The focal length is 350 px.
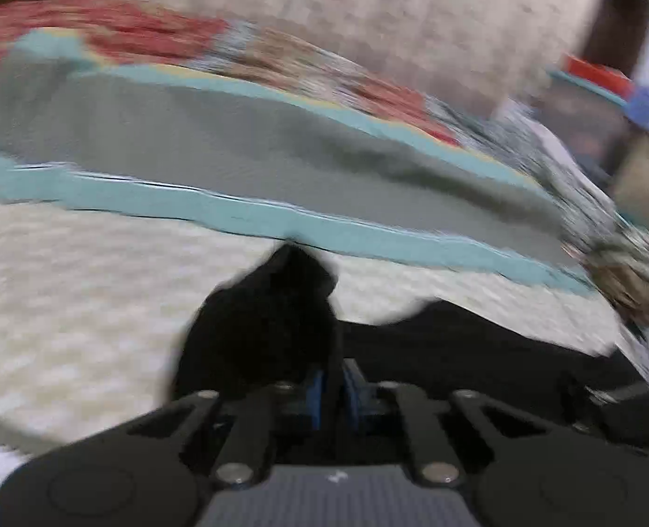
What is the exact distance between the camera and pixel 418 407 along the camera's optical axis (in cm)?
8.2

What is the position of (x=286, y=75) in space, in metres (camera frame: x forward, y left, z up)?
(0.797, 0.101, 0.483)

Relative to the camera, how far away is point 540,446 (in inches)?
2.25

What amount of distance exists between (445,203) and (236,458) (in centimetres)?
66.7

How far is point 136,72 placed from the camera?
0.524 m

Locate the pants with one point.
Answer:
(273, 321)

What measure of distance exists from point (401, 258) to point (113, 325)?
1.199 feet

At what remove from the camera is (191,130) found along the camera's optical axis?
52.0 centimetres

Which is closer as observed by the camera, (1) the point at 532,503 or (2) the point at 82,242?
(1) the point at 532,503

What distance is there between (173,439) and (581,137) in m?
1.475

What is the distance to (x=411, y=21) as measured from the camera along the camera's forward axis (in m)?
1.073

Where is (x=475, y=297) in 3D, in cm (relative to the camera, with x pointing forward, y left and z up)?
(43.7, -20.4, -4.4)

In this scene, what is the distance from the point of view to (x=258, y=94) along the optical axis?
577mm

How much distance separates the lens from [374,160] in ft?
2.045

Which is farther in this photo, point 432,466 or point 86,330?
point 86,330

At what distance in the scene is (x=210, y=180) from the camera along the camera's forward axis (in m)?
0.477

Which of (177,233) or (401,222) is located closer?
(177,233)

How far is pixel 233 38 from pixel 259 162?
0.552 m
